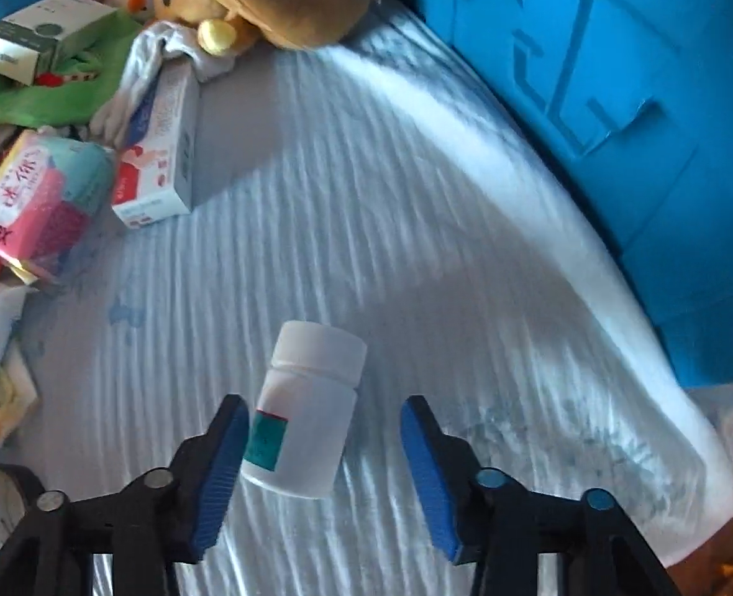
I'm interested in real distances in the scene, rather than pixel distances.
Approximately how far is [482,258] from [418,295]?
0.035 metres

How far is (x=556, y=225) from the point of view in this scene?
0.157 metres

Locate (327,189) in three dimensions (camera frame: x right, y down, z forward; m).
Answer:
(-0.019, -0.054, 0.186)

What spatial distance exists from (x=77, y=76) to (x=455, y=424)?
0.367 metres

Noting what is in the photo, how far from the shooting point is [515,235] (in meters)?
0.174

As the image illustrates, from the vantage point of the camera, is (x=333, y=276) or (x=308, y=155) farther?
(x=308, y=155)

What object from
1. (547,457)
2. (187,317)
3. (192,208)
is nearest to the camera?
(547,457)

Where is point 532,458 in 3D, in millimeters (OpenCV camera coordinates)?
(71, 66, 140)

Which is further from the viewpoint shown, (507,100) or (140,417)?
(507,100)

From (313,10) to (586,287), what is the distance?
8.04 inches

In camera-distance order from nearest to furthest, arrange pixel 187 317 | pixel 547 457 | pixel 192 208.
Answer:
pixel 547 457, pixel 187 317, pixel 192 208

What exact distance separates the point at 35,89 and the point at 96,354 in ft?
0.747

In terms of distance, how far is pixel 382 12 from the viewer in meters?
0.228

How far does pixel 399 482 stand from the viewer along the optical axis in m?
0.140

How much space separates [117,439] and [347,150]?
18.8 centimetres

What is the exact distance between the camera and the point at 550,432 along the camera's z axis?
0.144 m

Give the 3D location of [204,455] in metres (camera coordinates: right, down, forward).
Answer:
(-0.038, 0.038, 0.081)

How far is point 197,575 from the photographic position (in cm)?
12.4

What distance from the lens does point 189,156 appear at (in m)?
0.190

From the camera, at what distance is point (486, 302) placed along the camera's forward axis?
0.538 feet

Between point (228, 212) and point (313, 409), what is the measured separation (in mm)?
116

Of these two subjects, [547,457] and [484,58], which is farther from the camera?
[484,58]

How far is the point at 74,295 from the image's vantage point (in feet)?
0.561
